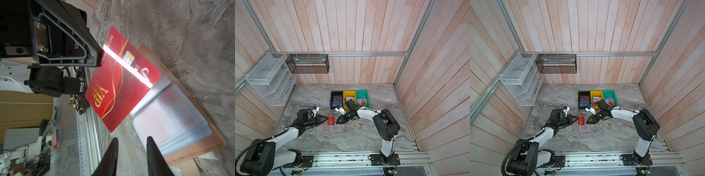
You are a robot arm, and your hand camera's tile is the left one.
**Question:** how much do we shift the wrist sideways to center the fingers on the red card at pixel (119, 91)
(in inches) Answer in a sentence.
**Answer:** In the left-right direction, the red card at pixel (119, 91) is displaced from the claw by 0.4 inches left.

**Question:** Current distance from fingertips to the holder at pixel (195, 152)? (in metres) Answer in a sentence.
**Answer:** The gap from the gripper tips to the holder at pixel (195, 152) is around 0.081 metres.

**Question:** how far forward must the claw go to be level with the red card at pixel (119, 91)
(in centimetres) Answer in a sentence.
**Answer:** The fingertips would draw even with the red card at pixel (119, 91) after a forward move of 1.8 centimetres.

